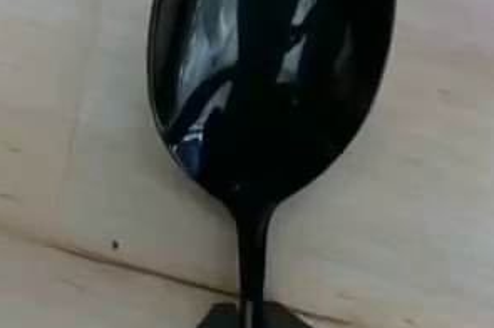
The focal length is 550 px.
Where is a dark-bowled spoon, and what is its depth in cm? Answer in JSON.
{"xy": [272, 66], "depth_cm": 7.8}
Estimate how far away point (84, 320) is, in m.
0.11
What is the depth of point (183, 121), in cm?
8.2
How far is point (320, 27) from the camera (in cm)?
7.6
